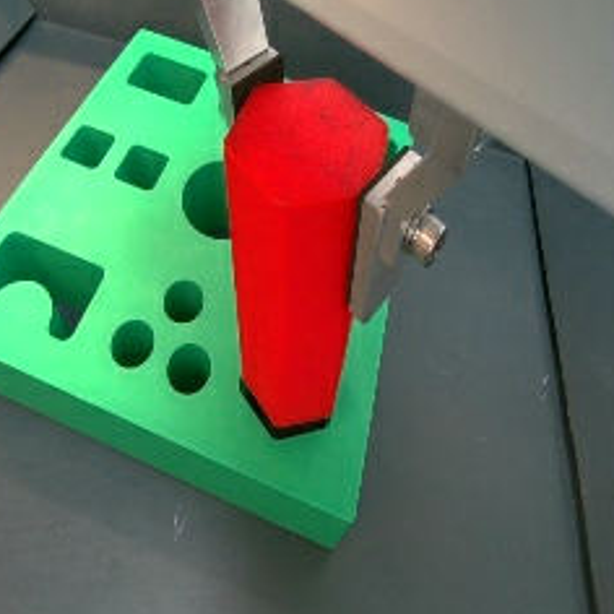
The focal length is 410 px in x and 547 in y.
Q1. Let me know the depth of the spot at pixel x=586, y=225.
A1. 322 mm

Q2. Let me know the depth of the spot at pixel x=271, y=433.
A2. 194 mm

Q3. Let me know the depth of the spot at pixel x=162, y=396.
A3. 196 mm

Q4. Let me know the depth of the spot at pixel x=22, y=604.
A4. 192 mm

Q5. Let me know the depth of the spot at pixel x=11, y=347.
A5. 196 mm

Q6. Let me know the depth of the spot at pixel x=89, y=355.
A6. 200 mm

